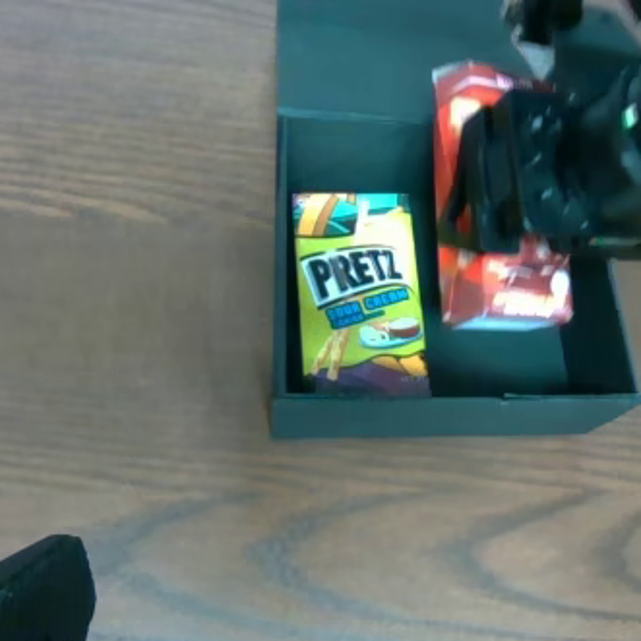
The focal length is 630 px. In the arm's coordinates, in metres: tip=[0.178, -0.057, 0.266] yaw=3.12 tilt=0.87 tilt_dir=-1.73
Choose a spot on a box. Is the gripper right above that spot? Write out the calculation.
Box: at (337, 78)
Spot straight below the gripper: (289, 605)
Error right in the picture ~ 0.009 m
Error up in the picture ~ 0.329 m
Picture right, in the arm's axes = (cos(yaw), sin(yaw)) = (cos(3.12), sin(3.12)) = (-1.000, 0.022)
Picture up, in the arm's axes = (-sin(yaw), cos(yaw)) = (-0.022, -1.000)
Move = error right * picture right + error up * picture up = 0.009 * (-1.000, 0.022) + 0.329 * (-0.022, -1.000) = (-0.016, -0.329) m
New position = tip + move = (0.178, -0.057) + (-0.016, -0.329) = (0.162, -0.386) m
Distance to move = sqrt((-0.016)**2 + (-0.329)**2) = 0.329 m
Lined up (within 0.02 m)? 0.329 >= 0.02, so no
